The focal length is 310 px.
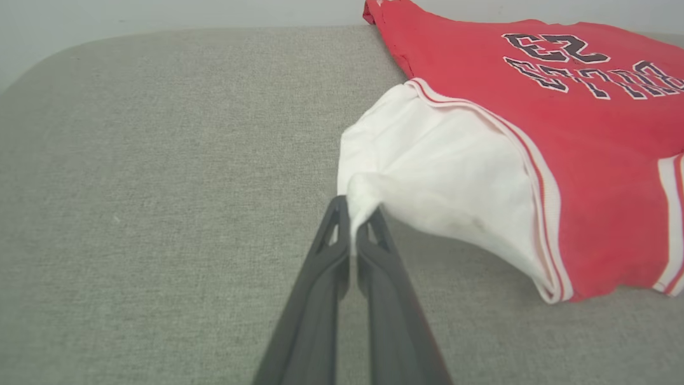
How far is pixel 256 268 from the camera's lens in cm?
17.2

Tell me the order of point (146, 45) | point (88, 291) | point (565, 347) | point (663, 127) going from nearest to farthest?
1. point (565, 347)
2. point (88, 291)
3. point (663, 127)
4. point (146, 45)

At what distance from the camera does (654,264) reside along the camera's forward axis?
15.5cm

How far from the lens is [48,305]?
16.7 cm

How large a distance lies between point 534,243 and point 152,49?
382mm

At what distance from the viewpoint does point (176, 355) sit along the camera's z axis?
0.151 meters

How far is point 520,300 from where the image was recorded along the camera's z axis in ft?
0.518

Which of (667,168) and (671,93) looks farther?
(671,93)

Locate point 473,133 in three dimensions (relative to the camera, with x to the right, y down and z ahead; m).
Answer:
(0.074, -0.033, 0.167)

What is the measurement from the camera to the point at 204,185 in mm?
205

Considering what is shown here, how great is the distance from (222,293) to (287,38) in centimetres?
27.2

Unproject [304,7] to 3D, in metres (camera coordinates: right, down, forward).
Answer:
(-0.060, -0.299, 0.490)

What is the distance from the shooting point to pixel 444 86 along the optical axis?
0.241 metres

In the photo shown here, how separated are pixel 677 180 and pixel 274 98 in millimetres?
288

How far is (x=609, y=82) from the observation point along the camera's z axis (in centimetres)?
24.9

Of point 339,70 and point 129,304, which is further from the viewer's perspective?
point 339,70

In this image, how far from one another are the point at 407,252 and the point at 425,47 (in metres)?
0.212

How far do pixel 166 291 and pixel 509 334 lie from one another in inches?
6.95

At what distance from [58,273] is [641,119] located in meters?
0.405

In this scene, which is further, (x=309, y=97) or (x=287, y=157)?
(x=309, y=97)

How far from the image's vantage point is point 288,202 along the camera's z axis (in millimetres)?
194

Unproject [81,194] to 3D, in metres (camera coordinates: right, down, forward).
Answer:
(-0.169, 0.001, 0.208)

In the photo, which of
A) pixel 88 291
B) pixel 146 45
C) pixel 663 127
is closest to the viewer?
pixel 88 291
